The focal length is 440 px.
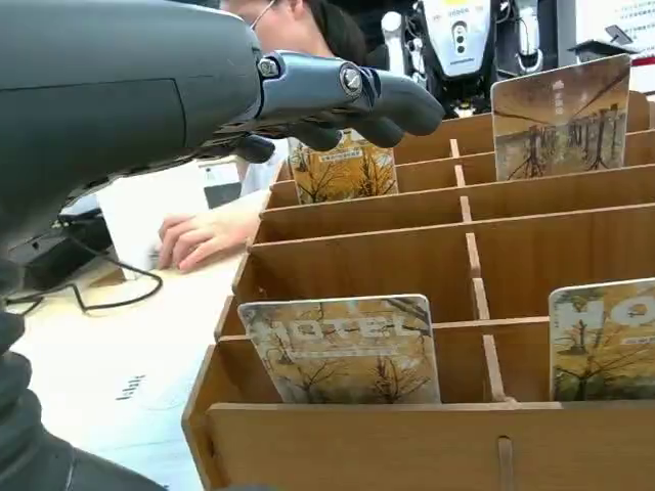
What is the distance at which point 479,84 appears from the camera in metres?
1.991

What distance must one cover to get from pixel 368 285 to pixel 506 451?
9.0 centimetres

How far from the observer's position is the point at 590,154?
0.195 metres

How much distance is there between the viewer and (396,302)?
0.117 m

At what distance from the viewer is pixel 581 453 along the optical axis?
4.76 inches

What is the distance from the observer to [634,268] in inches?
6.82

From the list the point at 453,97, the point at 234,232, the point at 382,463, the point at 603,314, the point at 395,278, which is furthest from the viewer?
the point at 453,97

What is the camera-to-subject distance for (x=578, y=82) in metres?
0.181

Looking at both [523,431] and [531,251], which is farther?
[531,251]

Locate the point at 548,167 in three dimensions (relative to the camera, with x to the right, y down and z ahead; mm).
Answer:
(101, -36, 201)

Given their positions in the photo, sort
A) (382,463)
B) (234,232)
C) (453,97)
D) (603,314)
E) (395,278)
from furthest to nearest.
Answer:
1. (453,97)
2. (234,232)
3. (395,278)
4. (382,463)
5. (603,314)

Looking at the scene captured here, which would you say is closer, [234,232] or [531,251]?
[531,251]

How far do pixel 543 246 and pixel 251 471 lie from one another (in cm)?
14.1

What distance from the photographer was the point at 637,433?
11.6cm

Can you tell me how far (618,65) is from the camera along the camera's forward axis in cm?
17.6

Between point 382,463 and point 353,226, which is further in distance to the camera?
point 353,226

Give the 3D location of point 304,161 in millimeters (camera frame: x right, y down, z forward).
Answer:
(-12, -45, 232)

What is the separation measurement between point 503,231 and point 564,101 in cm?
6.3

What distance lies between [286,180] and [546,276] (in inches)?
5.63

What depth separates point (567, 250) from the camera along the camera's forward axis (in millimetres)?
175

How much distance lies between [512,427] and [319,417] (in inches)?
2.22

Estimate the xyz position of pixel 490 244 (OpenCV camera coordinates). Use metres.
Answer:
(0.067, 0.000, 0.181)

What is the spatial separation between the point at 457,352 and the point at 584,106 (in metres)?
0.121
